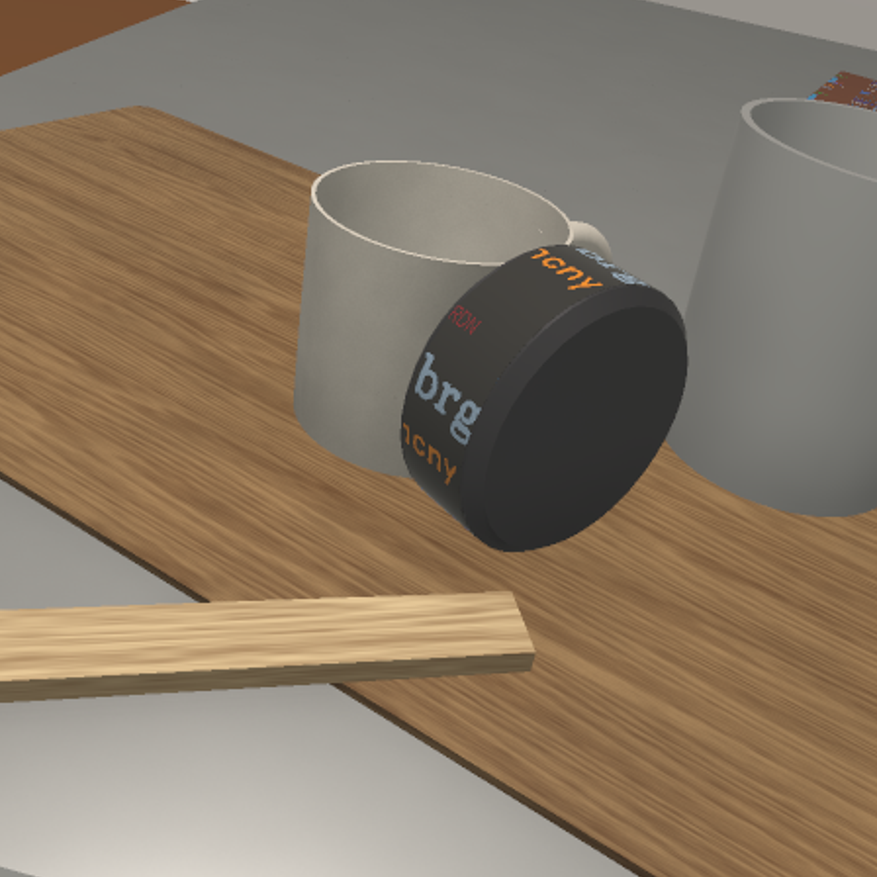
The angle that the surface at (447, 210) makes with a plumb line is 0°.
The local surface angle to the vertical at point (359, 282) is 0°.
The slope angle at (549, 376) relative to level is 90°.
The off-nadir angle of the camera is 58°.
